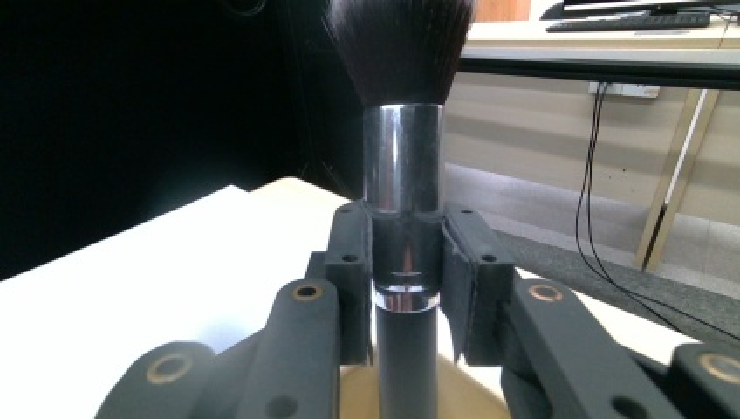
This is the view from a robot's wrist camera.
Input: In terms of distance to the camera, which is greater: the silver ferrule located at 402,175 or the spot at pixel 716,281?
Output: I think the spot at pixel 716,281.
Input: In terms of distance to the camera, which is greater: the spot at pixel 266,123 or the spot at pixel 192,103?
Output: I think the spot at pixel 266,123.
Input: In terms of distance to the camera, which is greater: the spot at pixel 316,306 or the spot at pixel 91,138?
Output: I think the spot at pixel 91,138.
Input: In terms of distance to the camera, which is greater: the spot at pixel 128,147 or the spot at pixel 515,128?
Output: I think the spot at pixel 515,128.
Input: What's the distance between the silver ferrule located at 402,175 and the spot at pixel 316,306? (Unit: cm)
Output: I'd say 3.9 cm.
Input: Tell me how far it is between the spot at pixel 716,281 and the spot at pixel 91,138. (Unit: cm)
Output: My estimate is 190.7 cm.
